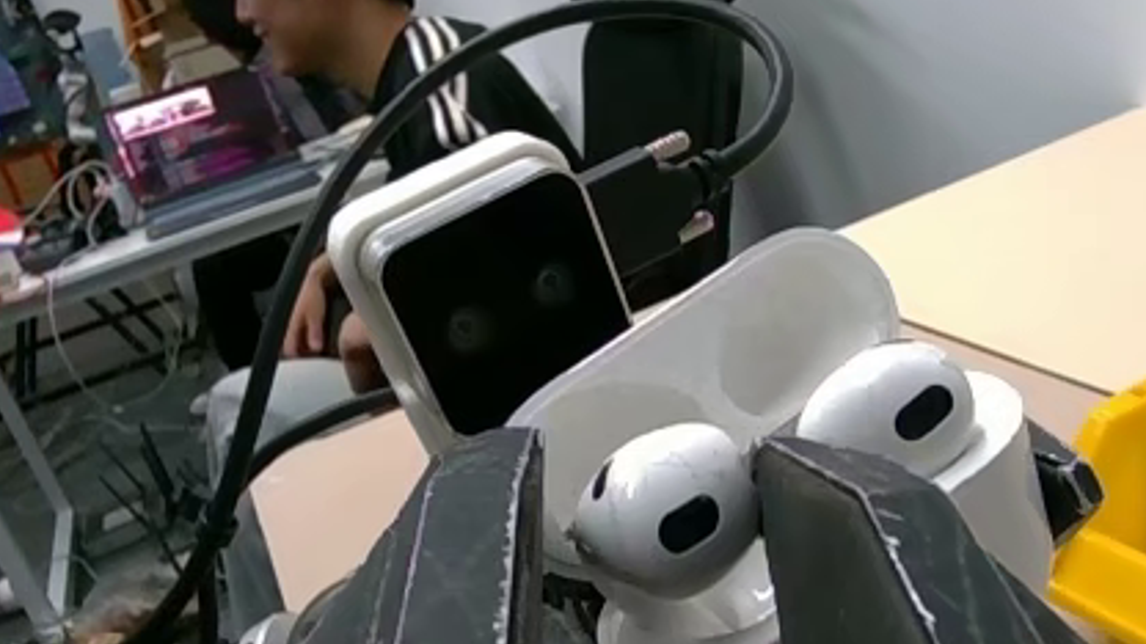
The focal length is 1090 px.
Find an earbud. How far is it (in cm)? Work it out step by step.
Position in the image: (896, 400)
Opposite edges: (826, 379), (973, 425)
Apparent size = √((973 − 826)² + (425 − 379)²) = 154 px
Actual size ≈ 1.8 cm
Distance = focal length × actual size ÷ apparent size = 1090 × 1.8 ÷ 154 = 12.7 cm
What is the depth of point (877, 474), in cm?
8.3
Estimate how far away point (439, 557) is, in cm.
7.1
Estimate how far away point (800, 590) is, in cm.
8.8
